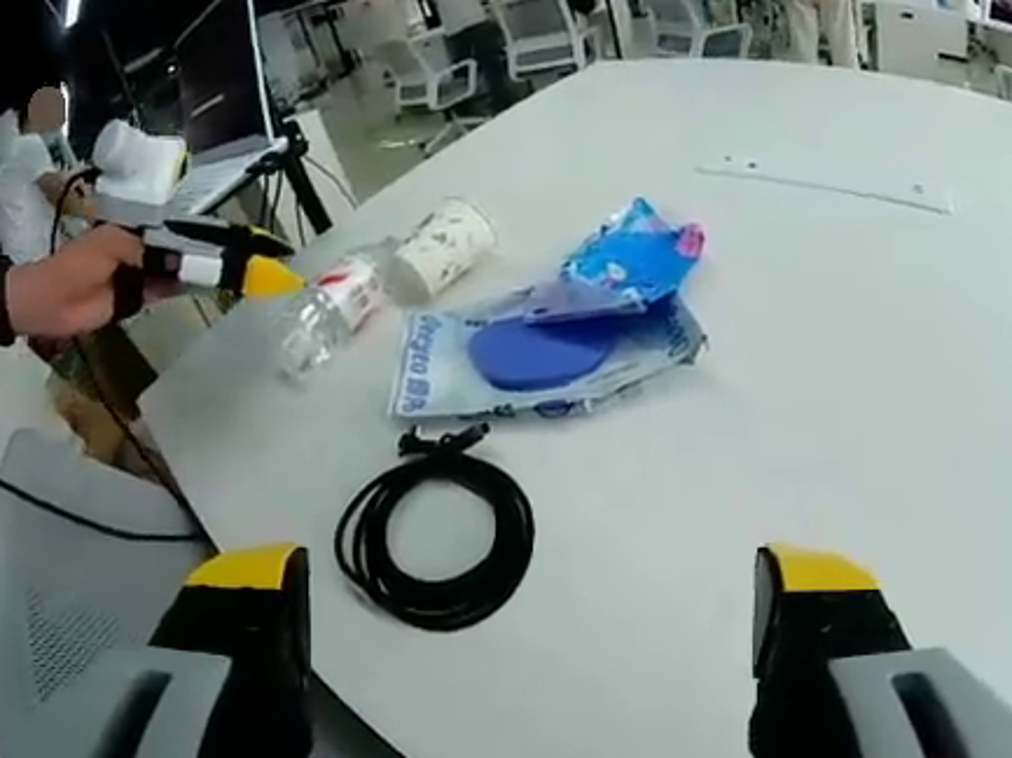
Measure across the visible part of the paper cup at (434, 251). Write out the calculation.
True span ~ 5.6 cm
Edge pixels: (416, 230), (457, 278)
Span in pixels = sqrt((457 - 416)**2 + (278 - 230)**2) = 63 px
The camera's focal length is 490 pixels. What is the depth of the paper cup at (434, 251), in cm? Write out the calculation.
Depth = focal length * true span / span in pixels = 490 * 5.6 / 63 = 43.6 cm
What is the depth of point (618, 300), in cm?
30.4
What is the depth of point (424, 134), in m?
3.48
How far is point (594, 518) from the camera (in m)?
0.24
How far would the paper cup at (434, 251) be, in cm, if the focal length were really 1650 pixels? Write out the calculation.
Depth = focal length * true span / span in pixels = 1650 * 5.6 / 63 = 146.7 cm
